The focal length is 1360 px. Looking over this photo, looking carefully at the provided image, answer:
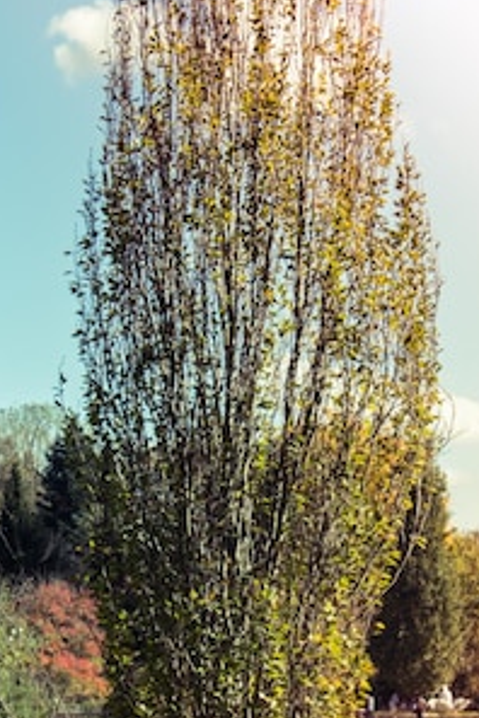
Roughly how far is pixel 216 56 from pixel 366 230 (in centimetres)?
134

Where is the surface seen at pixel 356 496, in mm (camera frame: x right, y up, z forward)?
(673, -791, 7766)

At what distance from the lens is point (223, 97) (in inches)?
313

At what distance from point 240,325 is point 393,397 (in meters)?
1.02

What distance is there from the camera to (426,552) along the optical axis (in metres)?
27.6

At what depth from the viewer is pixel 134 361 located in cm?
792

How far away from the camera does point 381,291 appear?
26.0 ft

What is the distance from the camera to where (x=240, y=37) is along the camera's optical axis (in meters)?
8.08

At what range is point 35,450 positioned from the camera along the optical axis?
38452 mm

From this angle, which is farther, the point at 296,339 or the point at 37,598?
the point at 37,598

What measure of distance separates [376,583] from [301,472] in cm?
90

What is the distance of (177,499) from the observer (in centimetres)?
765

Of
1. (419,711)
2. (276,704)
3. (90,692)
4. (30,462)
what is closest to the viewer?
(276,704)

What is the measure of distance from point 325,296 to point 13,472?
73.7ft

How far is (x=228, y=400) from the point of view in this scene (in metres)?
7.70

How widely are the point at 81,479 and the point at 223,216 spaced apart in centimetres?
182

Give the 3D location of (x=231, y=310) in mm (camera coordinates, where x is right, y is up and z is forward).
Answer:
(-47, 274, 7724)

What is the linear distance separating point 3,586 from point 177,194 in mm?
13049

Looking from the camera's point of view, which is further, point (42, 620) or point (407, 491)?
point (42, 620)

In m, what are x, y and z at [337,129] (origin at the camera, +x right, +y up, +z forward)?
(0.58, 1.36, 8.08)

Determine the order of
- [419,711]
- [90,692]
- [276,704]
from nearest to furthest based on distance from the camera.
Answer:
1. [276,704]
2. [90,692]
3. [419,711]

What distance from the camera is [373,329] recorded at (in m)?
7.92

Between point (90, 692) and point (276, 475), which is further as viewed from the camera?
point (90, 692)
